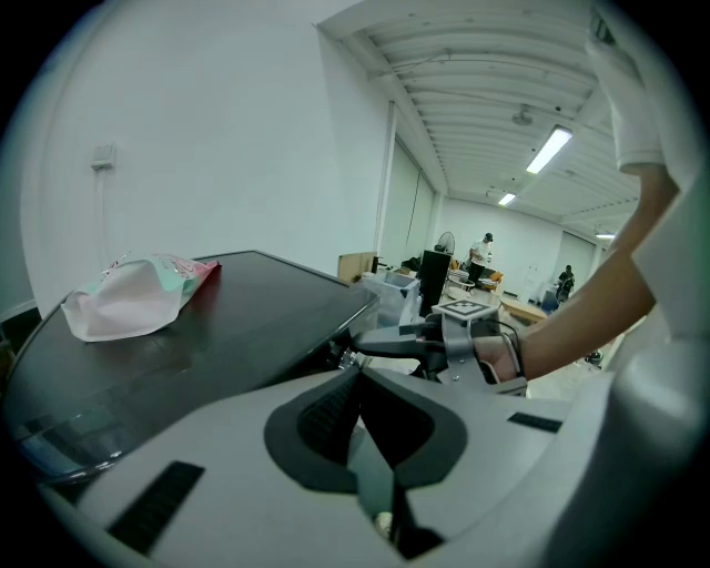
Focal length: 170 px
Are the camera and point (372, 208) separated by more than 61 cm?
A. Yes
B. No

A. Yes

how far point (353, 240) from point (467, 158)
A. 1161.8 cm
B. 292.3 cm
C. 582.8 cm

B. 292.3 cm

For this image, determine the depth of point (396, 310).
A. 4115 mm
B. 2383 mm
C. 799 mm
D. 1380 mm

D. 1380 mm

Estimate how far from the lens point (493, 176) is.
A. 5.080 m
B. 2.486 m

B. 2.486 m

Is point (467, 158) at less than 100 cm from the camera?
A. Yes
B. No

B. No

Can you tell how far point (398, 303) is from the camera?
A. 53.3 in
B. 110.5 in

A. 53.3 in

